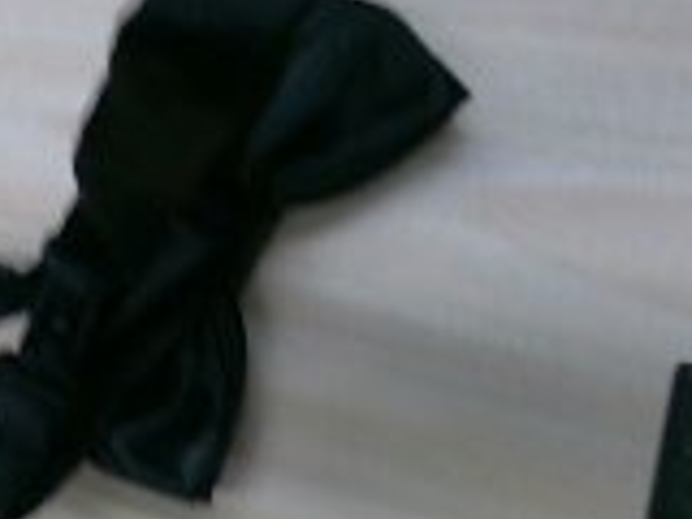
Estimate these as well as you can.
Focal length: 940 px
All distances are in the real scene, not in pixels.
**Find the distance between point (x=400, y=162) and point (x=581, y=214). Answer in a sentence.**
The distance from point (x=400, y=162) to point (x=581, y=214) is 33 mm.

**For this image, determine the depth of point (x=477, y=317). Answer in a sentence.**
Looking through the camera, point (x=477, y=317) is about 179 mm away.

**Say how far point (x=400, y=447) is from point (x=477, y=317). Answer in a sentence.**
distance from point (x=400, y=447) to point (x=477, y=317) is roughly 27 mm

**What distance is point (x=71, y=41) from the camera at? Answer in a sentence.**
From the viewpoint of this photo, point (x=71, y=41) is 200 mm away.

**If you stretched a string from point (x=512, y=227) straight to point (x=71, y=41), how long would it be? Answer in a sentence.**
Going straight from point (x=512, y=227) to point (x=71, y=41) covers 99 mm.

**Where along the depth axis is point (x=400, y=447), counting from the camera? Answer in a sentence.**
The camera sees point (x=400, y=447) at a depth of 174 mm.

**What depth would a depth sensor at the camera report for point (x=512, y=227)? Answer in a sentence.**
The distance from the camera to point (x=512, y=227) comes out to 183 mm.

